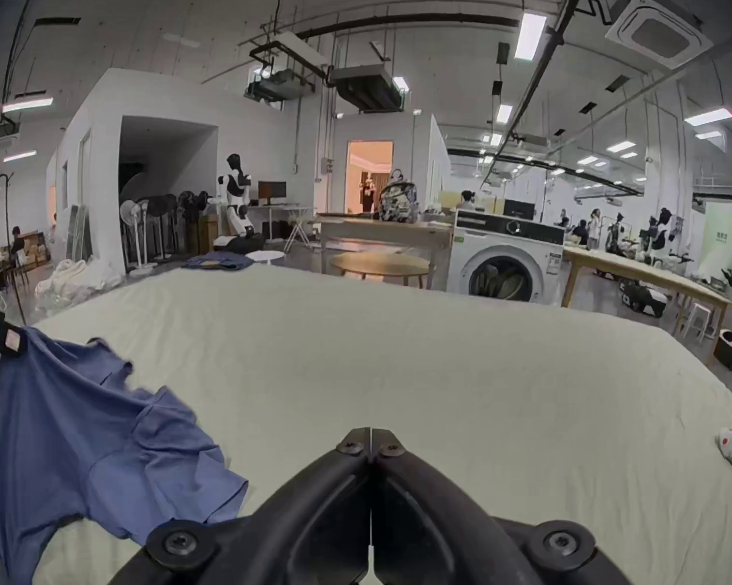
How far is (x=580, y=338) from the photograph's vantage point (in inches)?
22.71

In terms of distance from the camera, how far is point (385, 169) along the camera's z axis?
244.85 inches

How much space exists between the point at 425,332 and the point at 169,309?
2.127 ft

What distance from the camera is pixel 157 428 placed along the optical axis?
0.824ft

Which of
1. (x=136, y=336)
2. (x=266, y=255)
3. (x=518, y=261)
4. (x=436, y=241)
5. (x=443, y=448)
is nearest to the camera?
(x=443, y=448)

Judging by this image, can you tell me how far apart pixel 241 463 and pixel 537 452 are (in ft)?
1.205

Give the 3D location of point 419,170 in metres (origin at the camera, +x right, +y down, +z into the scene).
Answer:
(1.178, -2.744, 5.746)

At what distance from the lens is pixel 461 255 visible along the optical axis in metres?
1.340

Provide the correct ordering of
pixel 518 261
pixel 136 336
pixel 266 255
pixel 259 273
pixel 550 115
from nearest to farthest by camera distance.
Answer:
1. pixel 136 336
2. pixel 259 273
3. pixel 518 261
4. pixel 266 255
5. pixel 550 115

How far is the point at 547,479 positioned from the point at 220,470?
0.382m

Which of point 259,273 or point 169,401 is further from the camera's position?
point 259,273

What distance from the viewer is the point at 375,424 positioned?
33.2cm

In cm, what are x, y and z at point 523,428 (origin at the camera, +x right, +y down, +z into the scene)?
(22.2, 18.8, 31.3)

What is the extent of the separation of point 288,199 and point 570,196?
7618mm

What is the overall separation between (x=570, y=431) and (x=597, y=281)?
20.380 feet

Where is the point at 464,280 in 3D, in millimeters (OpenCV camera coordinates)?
(514, -66, 1376)

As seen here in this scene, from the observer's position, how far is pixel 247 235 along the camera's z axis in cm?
356.7

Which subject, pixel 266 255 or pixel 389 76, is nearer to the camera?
pixel 266 255

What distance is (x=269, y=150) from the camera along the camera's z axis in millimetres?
5242

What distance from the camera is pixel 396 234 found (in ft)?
5.037

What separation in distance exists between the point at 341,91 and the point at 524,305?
5604 mm

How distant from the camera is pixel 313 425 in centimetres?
32.3
